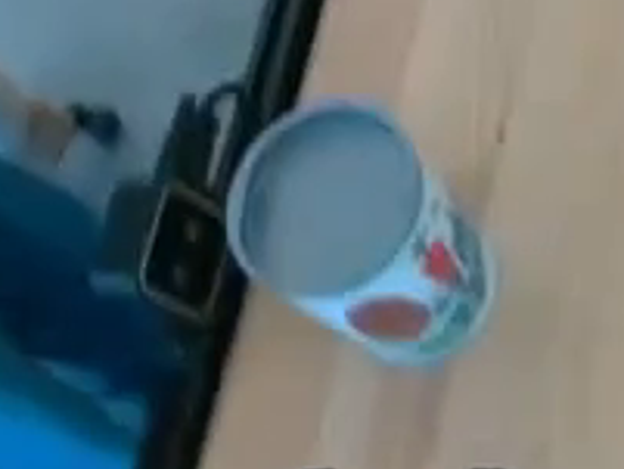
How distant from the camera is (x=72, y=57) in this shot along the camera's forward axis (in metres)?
1.678

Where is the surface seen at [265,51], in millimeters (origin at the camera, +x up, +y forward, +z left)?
(79, 454, 20)

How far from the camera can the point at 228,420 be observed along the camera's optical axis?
15.79 inches

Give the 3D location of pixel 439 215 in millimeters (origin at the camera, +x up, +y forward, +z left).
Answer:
(5, 316, -40)

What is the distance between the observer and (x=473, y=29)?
0.414 metres

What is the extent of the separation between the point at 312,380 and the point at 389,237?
0.340 ft

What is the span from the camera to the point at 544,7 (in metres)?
0.403

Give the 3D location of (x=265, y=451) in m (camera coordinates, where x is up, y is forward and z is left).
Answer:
(-0.085, 0.387, 0.018)

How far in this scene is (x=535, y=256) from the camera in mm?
365

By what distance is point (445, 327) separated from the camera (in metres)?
0.349

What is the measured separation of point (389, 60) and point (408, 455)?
6.58 inches

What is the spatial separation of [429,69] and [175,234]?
0.124 metres

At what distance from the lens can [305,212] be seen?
1.060ft

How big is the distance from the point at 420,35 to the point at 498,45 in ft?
0.117

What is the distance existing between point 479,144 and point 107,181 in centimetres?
120.5

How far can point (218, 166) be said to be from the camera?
424 millimetres

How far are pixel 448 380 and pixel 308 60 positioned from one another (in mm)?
165

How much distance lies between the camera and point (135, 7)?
65.10 inches
